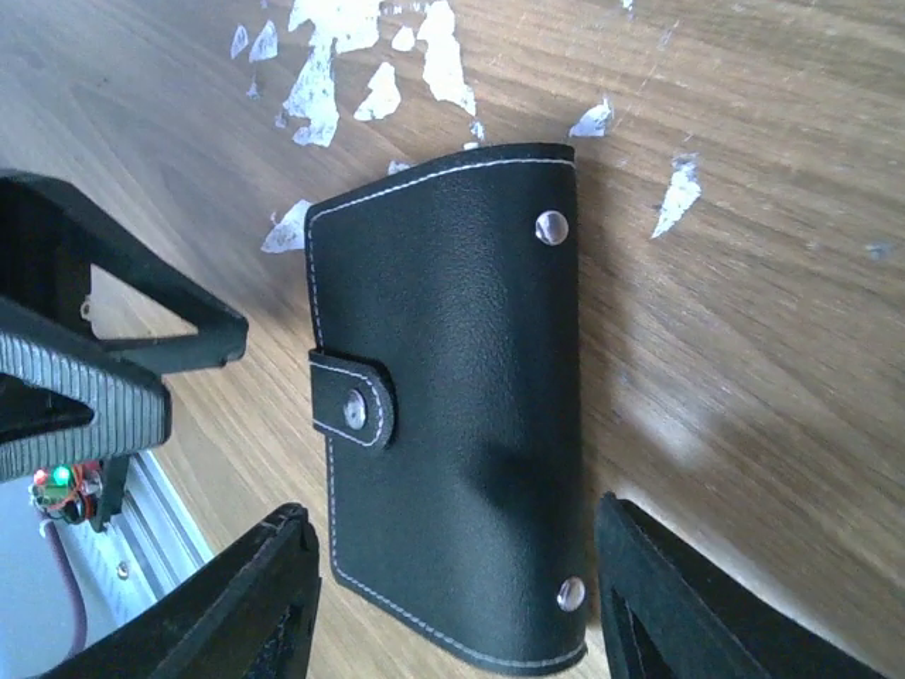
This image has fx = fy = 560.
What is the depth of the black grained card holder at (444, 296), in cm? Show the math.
Physical span: about 10.4 cm
Edges: (440, 159), (449, 651)
Span in pixels = sqrt((449 - 440)^2 + (651 - 159)^2) = 492 px
Distance = focal length * physical span / span in pixels = 560 * 10.4 / 492 = 11.8 cm
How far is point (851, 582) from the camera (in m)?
0.091
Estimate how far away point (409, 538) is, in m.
0.128
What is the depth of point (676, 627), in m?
0.063
